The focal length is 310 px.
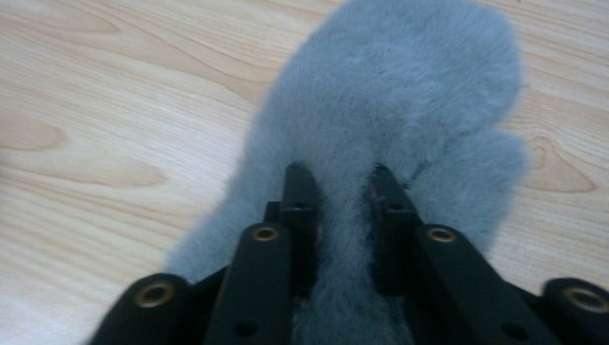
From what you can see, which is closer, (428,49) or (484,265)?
(484,265)

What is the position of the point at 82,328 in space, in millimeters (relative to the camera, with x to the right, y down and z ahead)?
(-74, 53, 104)

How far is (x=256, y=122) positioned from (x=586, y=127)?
14.8 cm

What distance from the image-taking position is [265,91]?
14.5cm

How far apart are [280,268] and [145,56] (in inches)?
5.55

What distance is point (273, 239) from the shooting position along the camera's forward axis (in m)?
0.071

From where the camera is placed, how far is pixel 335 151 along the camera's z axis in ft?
0.350

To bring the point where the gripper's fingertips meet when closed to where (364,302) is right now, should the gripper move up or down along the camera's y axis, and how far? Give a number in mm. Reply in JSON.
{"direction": "down", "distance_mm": 29}

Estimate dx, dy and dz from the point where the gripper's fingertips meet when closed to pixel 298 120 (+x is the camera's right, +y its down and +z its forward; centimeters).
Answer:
(-1.1, -2.6, 0.5)

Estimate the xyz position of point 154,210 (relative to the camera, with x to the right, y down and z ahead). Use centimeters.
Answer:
(-5.8, 1.5, 12.2)

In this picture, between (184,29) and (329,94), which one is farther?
(184,29)

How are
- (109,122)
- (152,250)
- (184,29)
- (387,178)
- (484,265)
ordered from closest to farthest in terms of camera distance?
(484,265), (387,178), (152,250), (109,122), (184,29)

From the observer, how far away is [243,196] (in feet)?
0.332

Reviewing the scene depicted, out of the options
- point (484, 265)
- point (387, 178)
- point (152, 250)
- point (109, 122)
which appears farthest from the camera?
point (109, 122)

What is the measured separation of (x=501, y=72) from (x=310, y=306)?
0.128 m

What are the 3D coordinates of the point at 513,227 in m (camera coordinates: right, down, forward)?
(0.080, 0.021, 0.118)

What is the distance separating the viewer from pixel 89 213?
0.396ft

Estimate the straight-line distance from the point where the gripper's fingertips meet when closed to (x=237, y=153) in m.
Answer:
0.044

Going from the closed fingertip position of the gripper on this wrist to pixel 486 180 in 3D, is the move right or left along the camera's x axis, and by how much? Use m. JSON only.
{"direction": "right", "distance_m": 0.053}

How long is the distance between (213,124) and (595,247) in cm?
16.0

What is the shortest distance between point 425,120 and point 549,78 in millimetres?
85

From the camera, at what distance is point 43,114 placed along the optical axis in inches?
5.48

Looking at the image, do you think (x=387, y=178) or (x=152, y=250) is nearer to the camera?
(x=387, y=178)

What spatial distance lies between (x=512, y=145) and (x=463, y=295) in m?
0.086

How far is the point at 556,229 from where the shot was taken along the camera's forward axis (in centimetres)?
12.0

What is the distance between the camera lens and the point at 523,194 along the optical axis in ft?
0.397

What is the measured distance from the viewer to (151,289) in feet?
0.199
